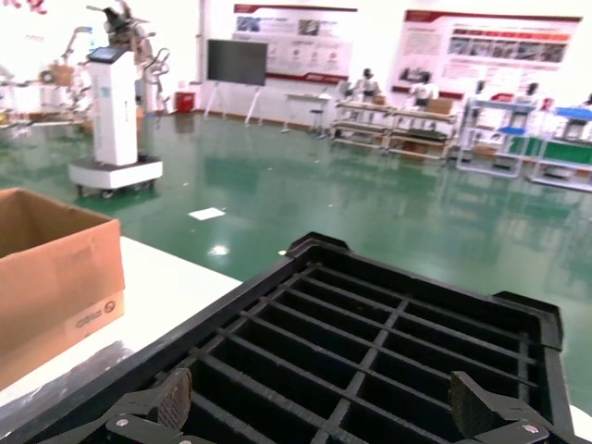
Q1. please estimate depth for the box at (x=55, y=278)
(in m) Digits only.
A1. 0.46

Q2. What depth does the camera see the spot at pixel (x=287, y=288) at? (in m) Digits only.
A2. 0.47

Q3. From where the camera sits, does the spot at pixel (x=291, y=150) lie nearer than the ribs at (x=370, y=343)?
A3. no

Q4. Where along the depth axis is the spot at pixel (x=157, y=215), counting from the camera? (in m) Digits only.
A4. 2.83

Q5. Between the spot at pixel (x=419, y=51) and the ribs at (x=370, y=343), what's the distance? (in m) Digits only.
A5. 6.37

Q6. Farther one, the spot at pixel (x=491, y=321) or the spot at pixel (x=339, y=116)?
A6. spot at pixel (x=339, y=116)

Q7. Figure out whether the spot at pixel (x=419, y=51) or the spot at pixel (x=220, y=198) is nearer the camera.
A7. spot at pixel (x=220, y=198)

